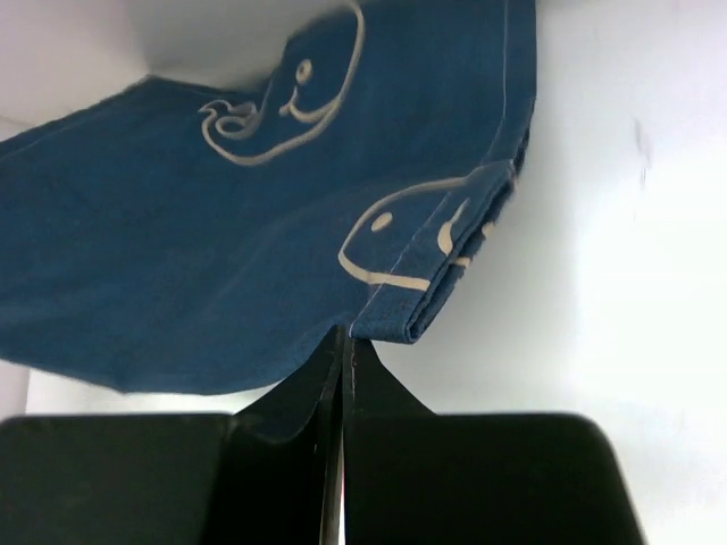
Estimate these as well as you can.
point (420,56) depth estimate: 345 mm.
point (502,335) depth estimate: 321 mm.
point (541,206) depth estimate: 315 mm.
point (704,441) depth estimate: 254 mm.
